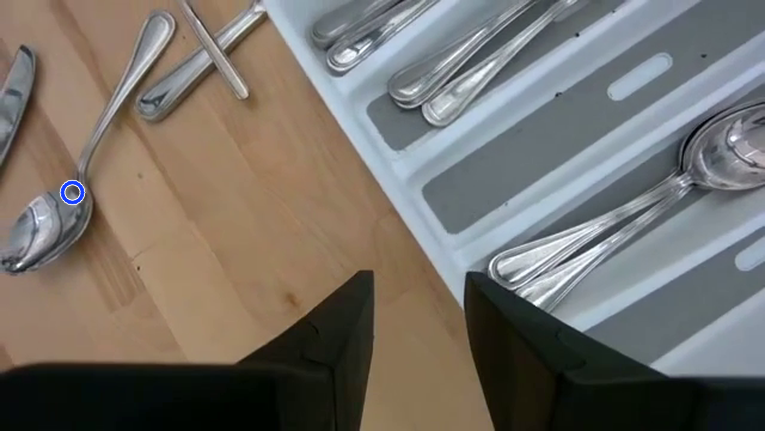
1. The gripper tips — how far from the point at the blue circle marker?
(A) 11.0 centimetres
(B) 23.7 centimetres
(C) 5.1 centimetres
(B)
